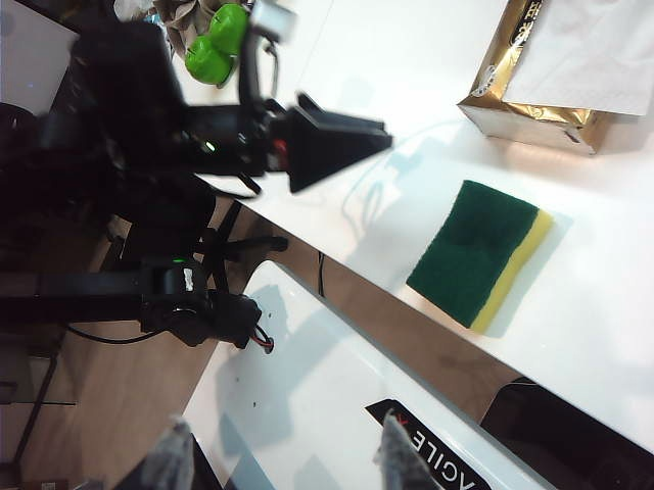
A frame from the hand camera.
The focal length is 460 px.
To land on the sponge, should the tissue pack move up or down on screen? Down.
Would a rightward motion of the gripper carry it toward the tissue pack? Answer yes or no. Yes.
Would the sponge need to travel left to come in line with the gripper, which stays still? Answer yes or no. Yes.
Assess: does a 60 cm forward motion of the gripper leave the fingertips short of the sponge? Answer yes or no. No.
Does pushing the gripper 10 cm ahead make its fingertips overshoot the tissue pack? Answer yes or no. No.
